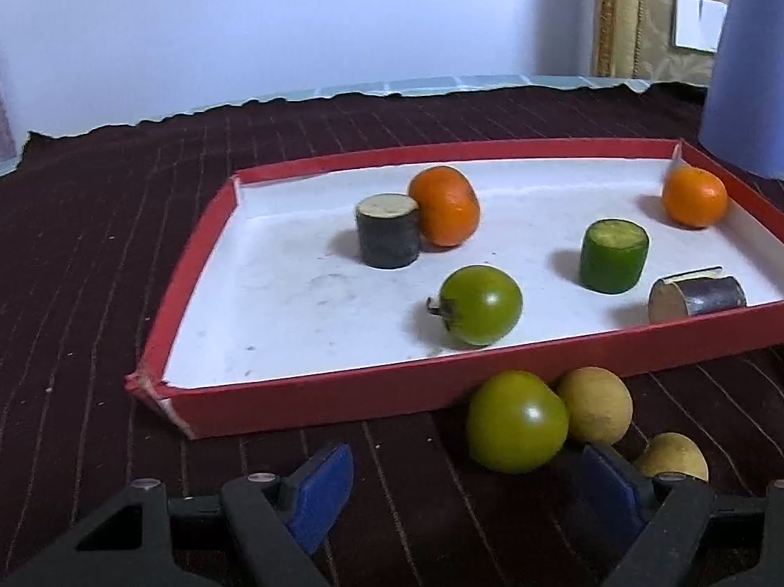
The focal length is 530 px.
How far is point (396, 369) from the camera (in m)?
0.169
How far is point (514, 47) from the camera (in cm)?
82.1
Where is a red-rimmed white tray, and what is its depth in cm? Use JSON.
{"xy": [274, 327], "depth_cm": 23.4}
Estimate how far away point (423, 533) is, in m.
0.158
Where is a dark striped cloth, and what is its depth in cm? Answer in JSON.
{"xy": [32, 314], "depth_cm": 24.1}
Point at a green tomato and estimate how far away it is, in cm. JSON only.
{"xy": [517, 422], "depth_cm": 16.4}
